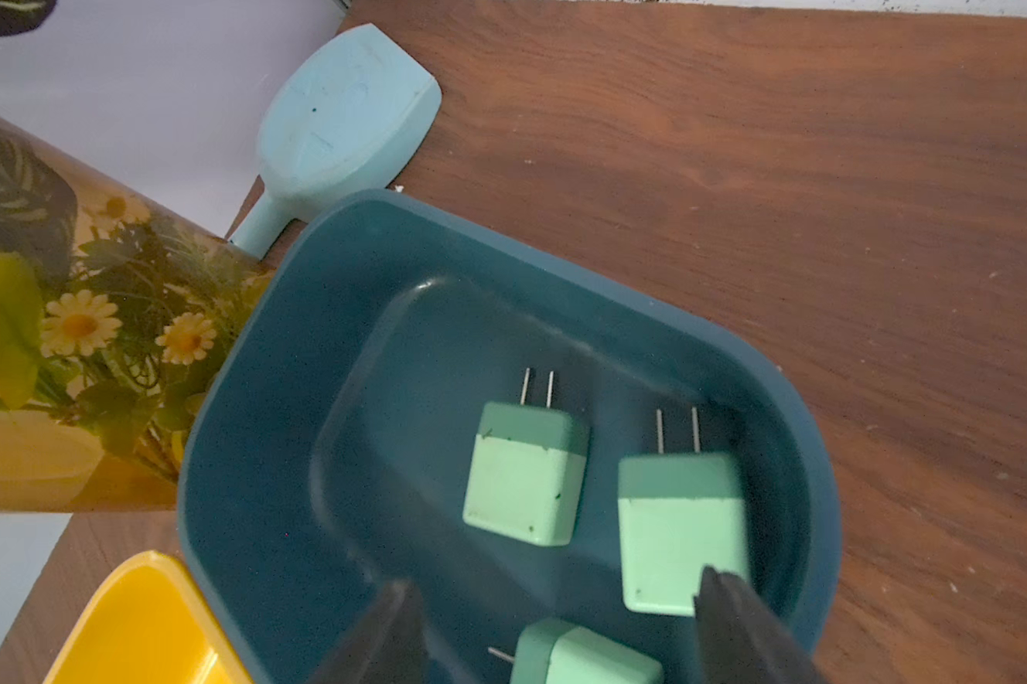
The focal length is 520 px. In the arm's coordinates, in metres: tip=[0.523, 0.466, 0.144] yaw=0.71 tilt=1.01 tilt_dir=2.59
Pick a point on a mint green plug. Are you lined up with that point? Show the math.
Mint green plug: at (681, 500)
Where the gripper would land if lowered vertically: (666, 607)
Gap right in the image ≈ 0.009 m
Gap up in the image ≈ 0.029 m
Image right, in the arm's axes = (cos(yaw), sin(yaw)) = (cos(0.71), sin(0.71)) = (0.758, 0.652)
Image up, in the arm's axes = (-sin(yaw), cos(yaw)) = (-0.652, 0.758)
Move = gap right · image right + gap up · image up = 0.009 · (0.758, 0.652) + 0.029 · (-0.652, 0.758) = (-0.012, 0.028) m
Goal = tip + move = (0.523, 0.466) + (-0.012, 0.028) = (0.511, 0.494) m
Length of the move = √((-0.012)² + 0.028²) = 0.030 m
Lined up (within 0.02 m)? 0.030 ≥ 0.02, so no
